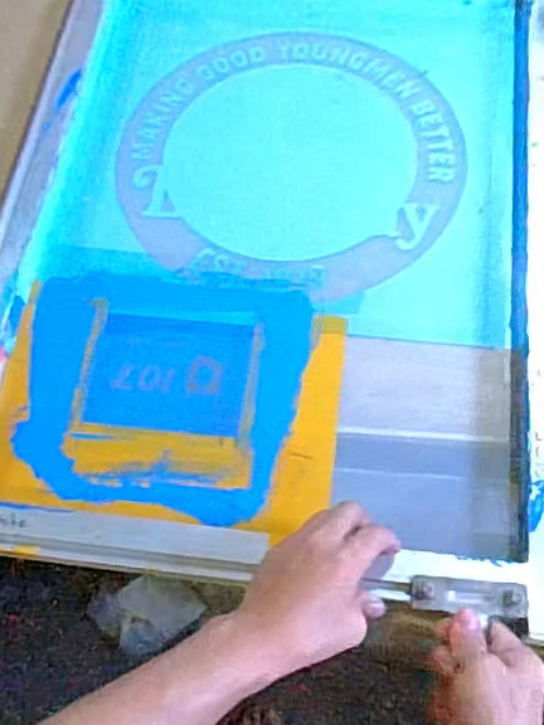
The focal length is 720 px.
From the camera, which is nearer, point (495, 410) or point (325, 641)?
point (325, 641)

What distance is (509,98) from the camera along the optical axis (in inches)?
29.98

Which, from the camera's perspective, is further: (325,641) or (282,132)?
(282,132)

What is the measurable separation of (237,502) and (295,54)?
0.516 meters

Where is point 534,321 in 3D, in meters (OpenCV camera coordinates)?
(0.227, -0.034, 0.629)

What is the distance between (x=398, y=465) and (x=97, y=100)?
49.9 cm

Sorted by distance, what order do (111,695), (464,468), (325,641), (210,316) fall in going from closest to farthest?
(111,695), (325,641), (464,468), (210,316)

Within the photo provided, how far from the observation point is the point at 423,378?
634mm

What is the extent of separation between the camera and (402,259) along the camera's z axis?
69.5 centimetres

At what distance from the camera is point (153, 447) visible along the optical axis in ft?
2.028

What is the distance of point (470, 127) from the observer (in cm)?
75.5

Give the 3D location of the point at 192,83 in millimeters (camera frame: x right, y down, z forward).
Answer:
(-87, -300, 807)

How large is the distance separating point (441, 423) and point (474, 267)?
0.164 m

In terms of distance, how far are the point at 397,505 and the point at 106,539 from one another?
24.0 cm

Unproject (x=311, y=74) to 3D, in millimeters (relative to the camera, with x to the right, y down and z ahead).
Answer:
(43, -310, 813)

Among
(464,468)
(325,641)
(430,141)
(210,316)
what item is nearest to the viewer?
(325,641)

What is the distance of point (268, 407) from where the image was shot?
626 mm

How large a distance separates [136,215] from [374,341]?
0.271 m

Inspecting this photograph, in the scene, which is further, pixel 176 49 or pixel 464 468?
pixel 176 49

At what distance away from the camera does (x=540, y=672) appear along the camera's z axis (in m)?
0.458

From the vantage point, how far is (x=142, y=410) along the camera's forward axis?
2.092ft

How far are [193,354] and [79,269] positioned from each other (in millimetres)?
143

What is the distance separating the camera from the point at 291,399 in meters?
0.629
